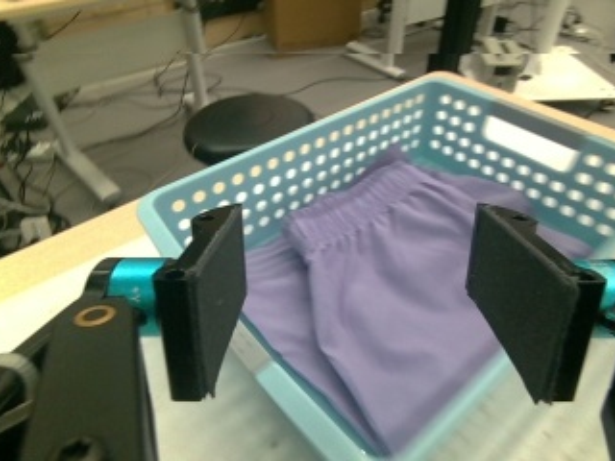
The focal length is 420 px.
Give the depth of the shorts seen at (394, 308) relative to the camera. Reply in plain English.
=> The shorts seen at (394, 308) sits about 11.1 inches away.
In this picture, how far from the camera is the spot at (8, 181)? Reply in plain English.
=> 61.7 inches or so.
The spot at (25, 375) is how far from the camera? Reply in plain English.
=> 2.5 inches or so.
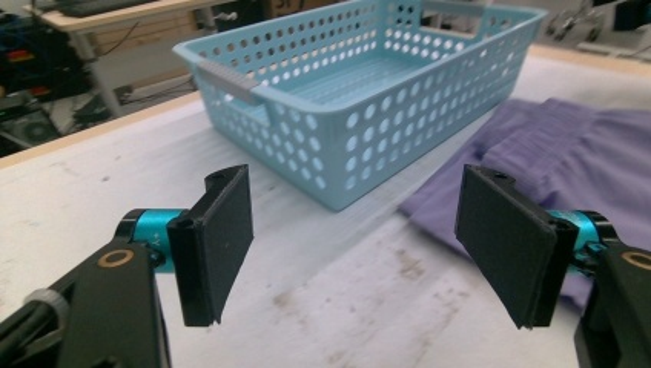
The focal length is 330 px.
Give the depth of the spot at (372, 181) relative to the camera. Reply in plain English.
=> The spot at (372, 181) sits about 9.6 inches away.
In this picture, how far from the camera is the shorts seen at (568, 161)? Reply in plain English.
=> 9.1 inches or so.
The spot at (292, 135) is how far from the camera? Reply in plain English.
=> 8.7 inches or so.
